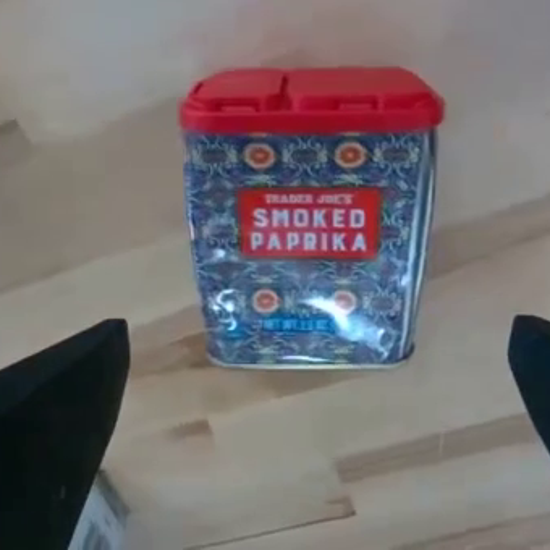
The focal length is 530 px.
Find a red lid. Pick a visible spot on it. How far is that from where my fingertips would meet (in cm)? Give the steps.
Where the fingertips would meet: pixel (335, 347), depth ≈ 10.9 cm
Red lid: pixel (353, 97), depth ≈ 12.9 cm
Ahead = object depth - fingertip depth = 12.9 - 10.9 = 2.0 cm
Right of the fingertips ≈ 0.6 cm
Down from the fingertips ≈ -5.8 cm
Distance = √(ahead² + right² + down²) = √(2.0² + 0.6² + (-5.8)²) = 6.2 cm
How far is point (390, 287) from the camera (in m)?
0.152
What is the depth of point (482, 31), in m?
0.159
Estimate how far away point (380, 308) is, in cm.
15.5
